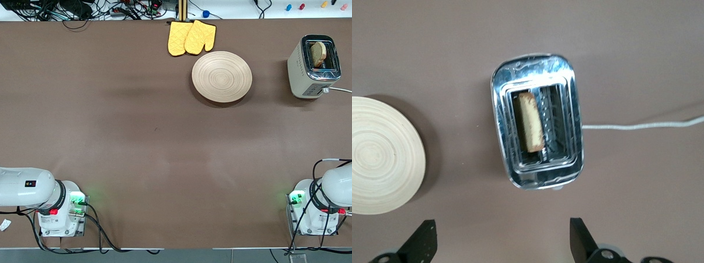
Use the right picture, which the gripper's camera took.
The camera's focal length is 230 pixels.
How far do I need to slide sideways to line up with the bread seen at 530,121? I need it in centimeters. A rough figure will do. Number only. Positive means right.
+3
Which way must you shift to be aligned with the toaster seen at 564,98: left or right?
right
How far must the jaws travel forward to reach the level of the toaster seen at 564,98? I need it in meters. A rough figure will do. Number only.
0.26
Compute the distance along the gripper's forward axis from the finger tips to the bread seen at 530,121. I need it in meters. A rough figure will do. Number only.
0.22
